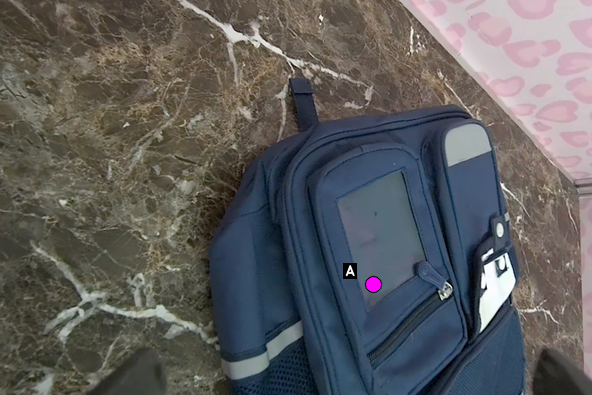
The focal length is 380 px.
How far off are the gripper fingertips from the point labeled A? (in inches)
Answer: 7.8
